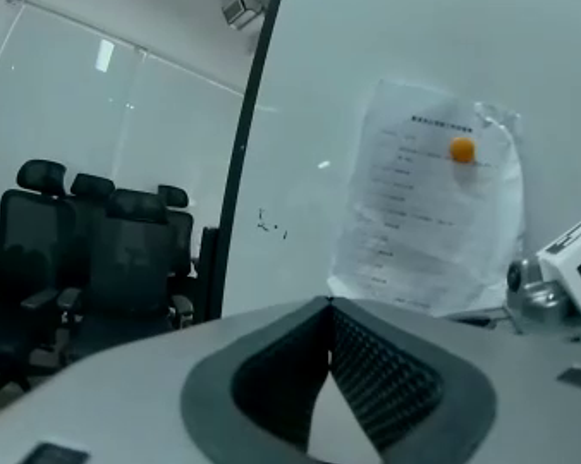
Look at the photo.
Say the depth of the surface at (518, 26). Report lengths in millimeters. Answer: 202 millimeters from the camera.
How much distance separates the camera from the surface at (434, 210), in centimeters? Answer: 26.9 centimeters or so.
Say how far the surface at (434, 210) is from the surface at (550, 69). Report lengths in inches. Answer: I'd say 10.4 inches.
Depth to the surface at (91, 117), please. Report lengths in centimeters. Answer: Roughly 167.5 centimeters.
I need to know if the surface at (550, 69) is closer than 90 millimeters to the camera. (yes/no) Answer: No
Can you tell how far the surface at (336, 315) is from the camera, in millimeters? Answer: 110 millimeters.
